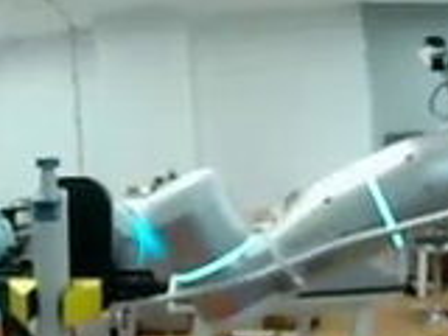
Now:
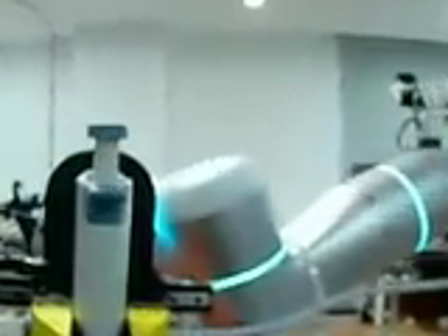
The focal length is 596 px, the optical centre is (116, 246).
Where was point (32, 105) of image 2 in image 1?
[56, 96]
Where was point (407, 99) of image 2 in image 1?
[437, 63]
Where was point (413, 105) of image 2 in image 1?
[444, 69]
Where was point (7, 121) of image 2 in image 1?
[32, 115]
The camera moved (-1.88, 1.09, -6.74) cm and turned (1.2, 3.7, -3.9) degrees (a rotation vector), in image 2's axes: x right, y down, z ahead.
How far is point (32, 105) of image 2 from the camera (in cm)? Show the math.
Same point in image 1: (56, 96)
Lens distortion: too large to triangulate
Depth ≈ 545.4 cm
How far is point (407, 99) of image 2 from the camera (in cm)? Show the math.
Same point in image 1: (437, 63)
Lens distortion: too large to triangulate
Depth ≈ 202.5 cm
